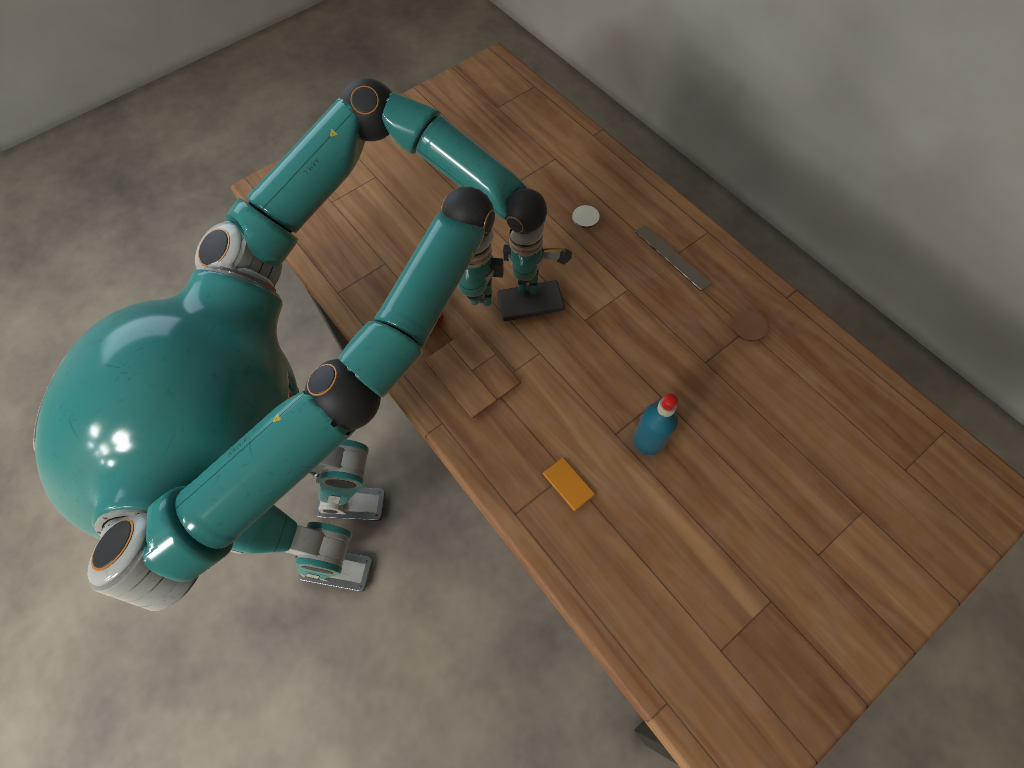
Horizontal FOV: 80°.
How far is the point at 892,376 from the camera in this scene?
1.177 metres

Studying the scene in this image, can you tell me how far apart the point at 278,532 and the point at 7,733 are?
1097mm

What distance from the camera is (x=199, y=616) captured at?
1.733 meters

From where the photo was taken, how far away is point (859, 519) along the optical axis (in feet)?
3.477

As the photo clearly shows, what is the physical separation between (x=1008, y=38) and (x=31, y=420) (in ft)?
9.663

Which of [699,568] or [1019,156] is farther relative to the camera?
[1019,156]

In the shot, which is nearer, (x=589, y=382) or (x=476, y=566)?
(x=589, y=382)

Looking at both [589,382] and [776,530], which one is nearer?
[776,530]

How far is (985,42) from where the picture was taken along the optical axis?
56.66 inches

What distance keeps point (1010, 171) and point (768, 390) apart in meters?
1.037

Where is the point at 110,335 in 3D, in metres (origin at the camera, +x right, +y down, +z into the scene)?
(-0.545, -0.066, 0.823)

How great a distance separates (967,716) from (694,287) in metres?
1.393

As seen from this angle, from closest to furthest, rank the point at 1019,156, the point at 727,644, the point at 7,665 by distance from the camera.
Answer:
1. the point at 727,644
2. the point at 1019,156
3. the point at 7,665

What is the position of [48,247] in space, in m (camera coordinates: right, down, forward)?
(-1.766, -0.520, 2.310)

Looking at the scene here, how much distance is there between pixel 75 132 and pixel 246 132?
28.80 inches

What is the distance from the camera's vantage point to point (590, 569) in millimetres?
1030

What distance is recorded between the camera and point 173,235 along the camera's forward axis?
2.326 metres

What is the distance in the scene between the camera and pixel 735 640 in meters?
0.979

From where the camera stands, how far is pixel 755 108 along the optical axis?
6.765ft

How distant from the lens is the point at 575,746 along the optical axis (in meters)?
1.582

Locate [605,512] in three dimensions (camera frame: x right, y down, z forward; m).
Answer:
(0.165, 0.227, 1.072)

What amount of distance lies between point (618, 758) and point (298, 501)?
3.789 ft

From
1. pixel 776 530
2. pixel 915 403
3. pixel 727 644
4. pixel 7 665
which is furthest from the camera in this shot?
pixel 7 665
